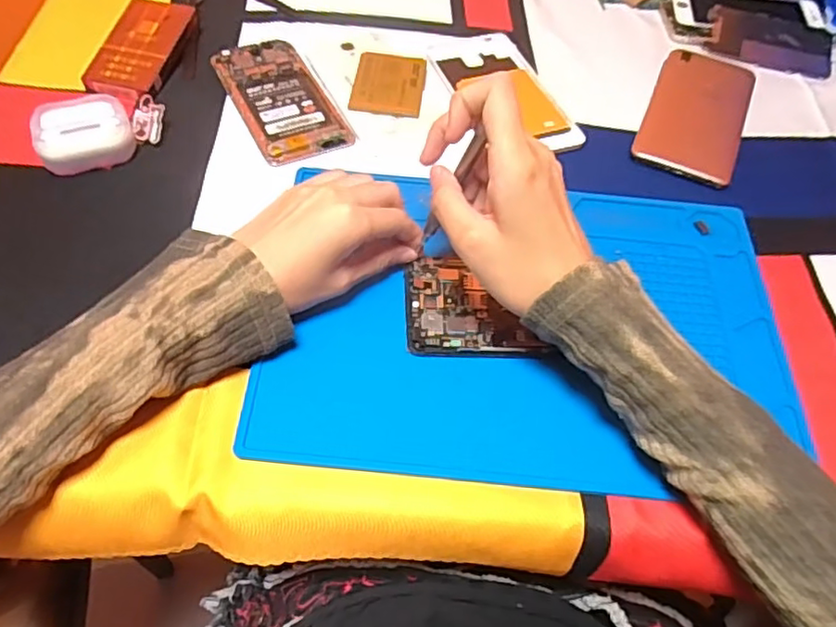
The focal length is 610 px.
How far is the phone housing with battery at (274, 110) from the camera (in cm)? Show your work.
Edges: (250, 44), (315, 156)
Real size: about 10.2 cm
Apparent size = sqrt((315 - 250)^2 + (156 - 44)^2) = 129 px
Distance = focal length * real size / apparent size = 610 * 10.2 / 129 = 48.2 cm
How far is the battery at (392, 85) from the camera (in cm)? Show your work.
Edges: (354, 80), (424, 89)
Real size: about 5.7 cm
Apparent size = sqrt((424 - 354)^2 + (89 - 80)^2) = 71 px
Distance = focal length * real size / apparent size = 610 * 5.7 / 71 = 49.0 cm
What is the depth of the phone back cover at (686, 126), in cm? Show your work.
Edges: (719, 58), (678, 174)
Real size: about 9.8 cm
Apparent size = sqrt((719 - 678)^2 + (174 - 58)^2) = 123 px
Distance = focal length * real size / apparent size = 610 * 9.8 / 123 = 48.6 cm
